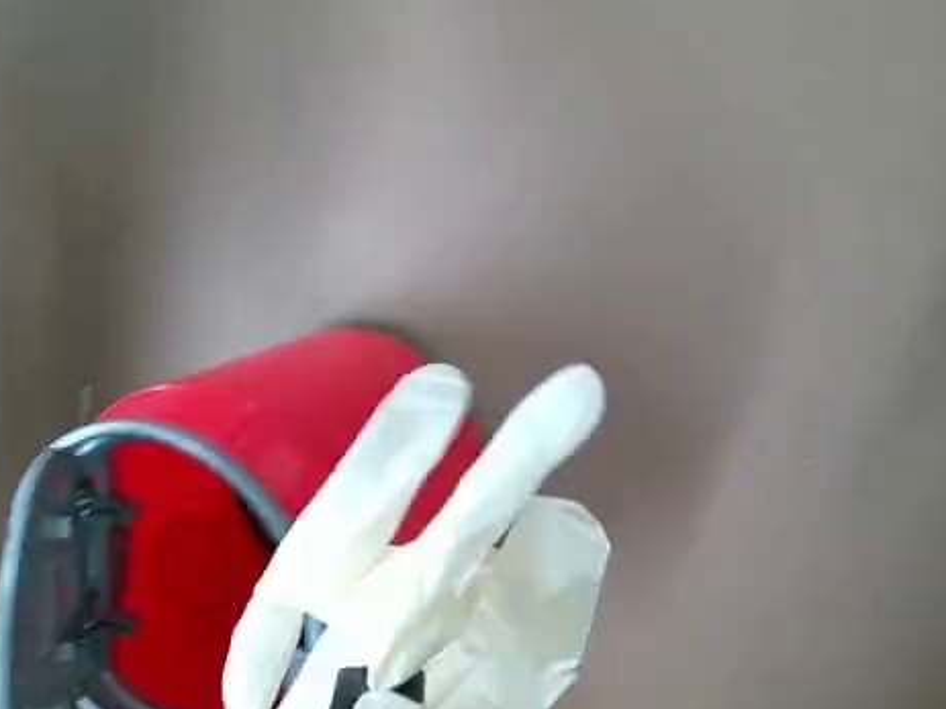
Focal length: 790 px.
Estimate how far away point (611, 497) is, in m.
0.468
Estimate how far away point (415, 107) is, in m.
0.451
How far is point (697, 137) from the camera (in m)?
0.402
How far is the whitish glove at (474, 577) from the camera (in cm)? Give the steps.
True span: about 7.1 cm
Opposite edges: (260, 581), (601, 576)
Apparent span = sqrt((601 - 260)^2 + (581 - 576)^2) = 341 px
Distance from the camera = focal length * true span / apparent span = 790 * 7.1 / 341 = 16.4 cm
